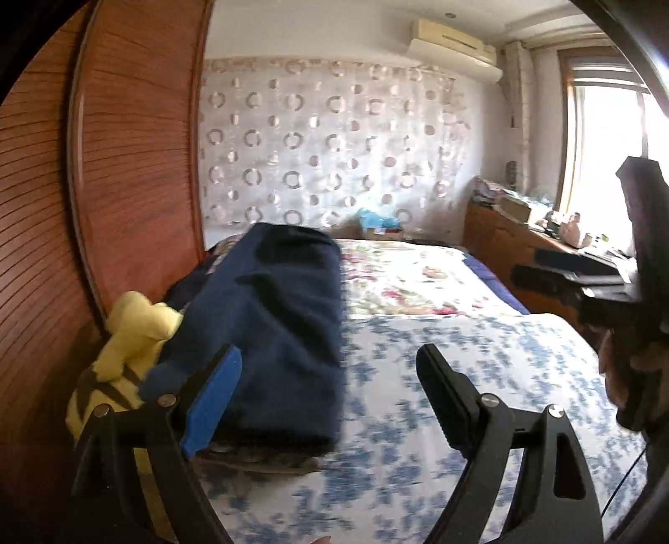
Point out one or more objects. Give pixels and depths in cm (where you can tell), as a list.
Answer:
- folded navy garment (284, 331)
- wooden wardrobe (139, 147): 54.1 cm
- bed (390, 391): 25.9 cm
- yellow cloth (134, 331): 35.5 cm

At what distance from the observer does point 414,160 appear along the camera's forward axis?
179.6 cm

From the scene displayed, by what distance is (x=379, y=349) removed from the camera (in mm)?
315

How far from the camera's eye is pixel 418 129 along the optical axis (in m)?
1.675

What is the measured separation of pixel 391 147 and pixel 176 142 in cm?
154.6

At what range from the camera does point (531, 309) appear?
4.267ft

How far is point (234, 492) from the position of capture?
146 mm

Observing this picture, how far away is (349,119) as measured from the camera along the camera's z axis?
64.59 inches

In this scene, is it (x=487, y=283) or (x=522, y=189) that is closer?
(x=487, y=283)

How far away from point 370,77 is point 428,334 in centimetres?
197.6

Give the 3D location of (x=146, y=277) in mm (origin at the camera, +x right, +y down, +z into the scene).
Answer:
(-589, -15, 693)

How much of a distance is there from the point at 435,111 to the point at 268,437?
2.249 metres

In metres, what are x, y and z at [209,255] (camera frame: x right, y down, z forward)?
(-0.567, -0.126, 1.146)

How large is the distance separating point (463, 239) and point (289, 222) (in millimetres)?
1515

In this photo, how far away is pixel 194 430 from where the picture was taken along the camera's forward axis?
2.46 inches

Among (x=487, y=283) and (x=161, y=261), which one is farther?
(x=487, y=283)

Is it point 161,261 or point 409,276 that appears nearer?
point 161,261

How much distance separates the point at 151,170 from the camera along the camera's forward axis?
644mm
